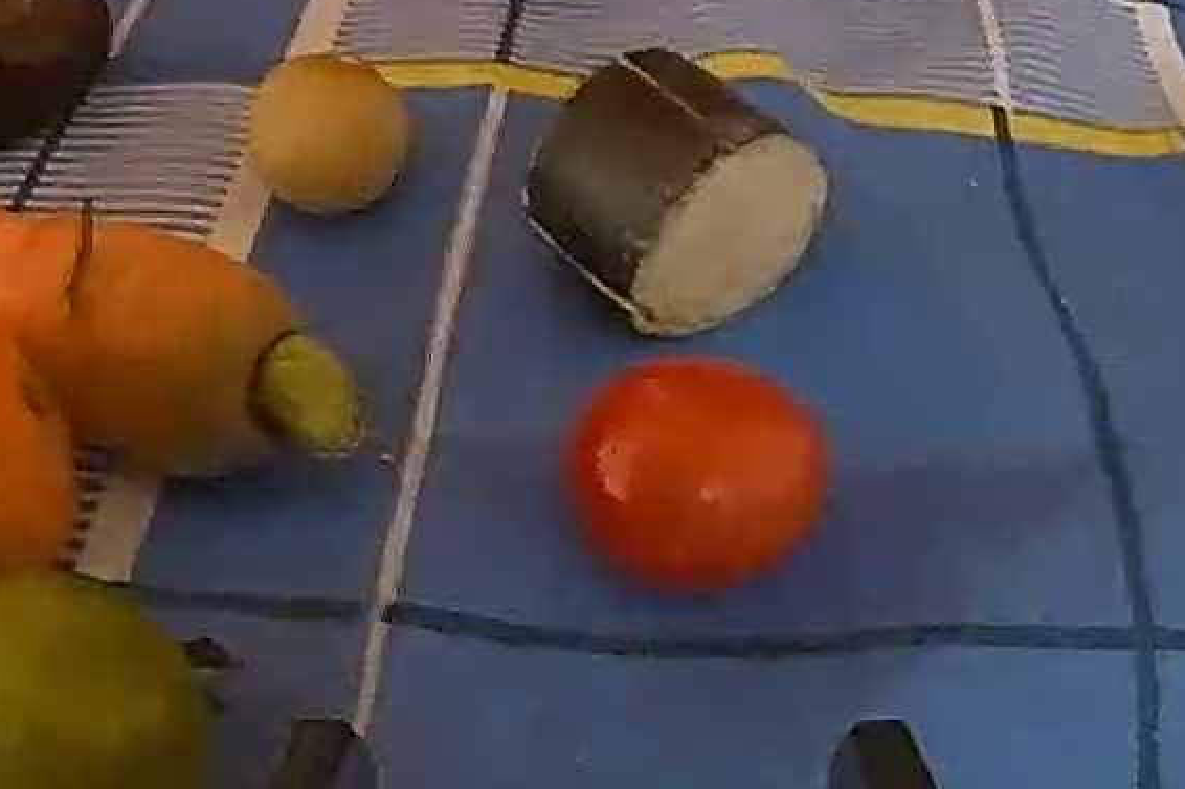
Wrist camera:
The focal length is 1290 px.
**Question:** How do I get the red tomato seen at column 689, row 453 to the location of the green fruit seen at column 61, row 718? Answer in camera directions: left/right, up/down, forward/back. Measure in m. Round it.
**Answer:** Left by 0.06 meters, down by 0.03 meters and back by 0.03 meters.

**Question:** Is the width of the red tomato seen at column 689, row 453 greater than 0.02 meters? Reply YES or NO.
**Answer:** YES.

